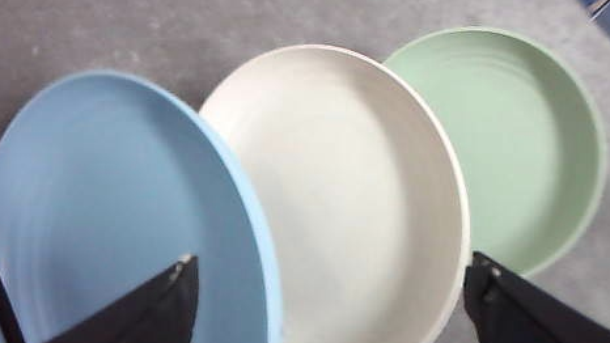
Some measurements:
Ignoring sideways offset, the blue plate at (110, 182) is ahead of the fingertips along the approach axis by 17 cm.
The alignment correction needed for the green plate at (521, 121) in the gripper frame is 15 cm to the right and 7 cm down.
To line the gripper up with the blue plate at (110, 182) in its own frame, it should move 12 cm to the left and 5 cm down.
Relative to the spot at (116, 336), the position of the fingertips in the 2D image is higher.
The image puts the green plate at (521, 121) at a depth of 46 cm.
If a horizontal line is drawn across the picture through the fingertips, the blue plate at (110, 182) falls above it.
